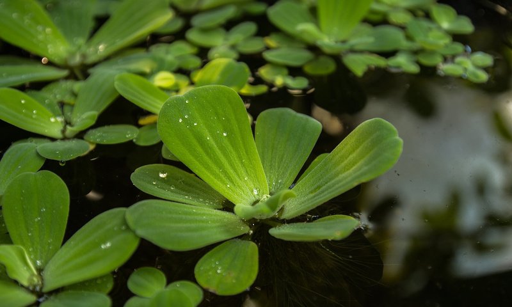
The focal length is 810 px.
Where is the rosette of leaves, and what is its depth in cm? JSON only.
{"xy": [247, 181], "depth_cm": 34.3}
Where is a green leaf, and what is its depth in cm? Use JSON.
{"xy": [347, 165], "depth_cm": 32.8}
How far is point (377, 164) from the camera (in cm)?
31.3
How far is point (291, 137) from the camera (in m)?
0.357
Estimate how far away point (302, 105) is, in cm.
41.9
